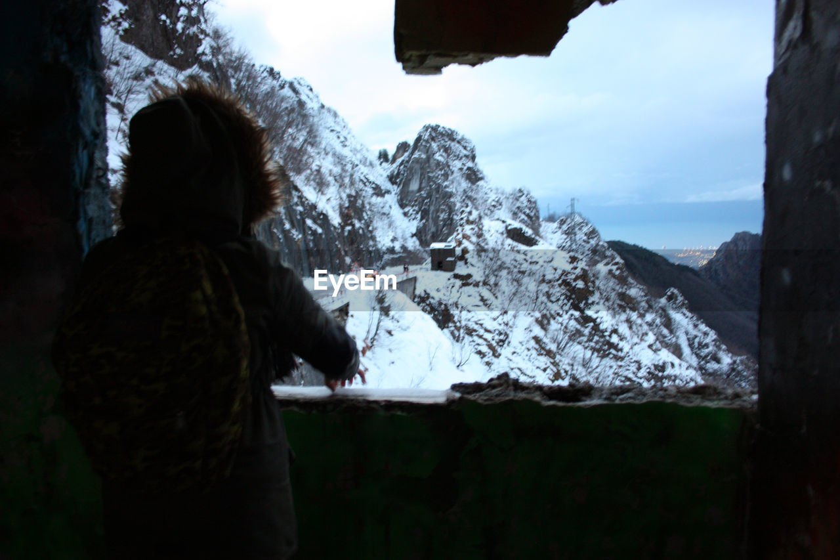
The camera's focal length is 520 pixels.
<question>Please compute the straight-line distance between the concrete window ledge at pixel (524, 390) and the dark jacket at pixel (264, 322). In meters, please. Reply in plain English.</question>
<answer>Looks like 0.84 meters.</answer>
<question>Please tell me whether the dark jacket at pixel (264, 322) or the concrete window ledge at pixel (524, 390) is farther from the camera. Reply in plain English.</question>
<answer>The concrete window ledge is further away.</answer>
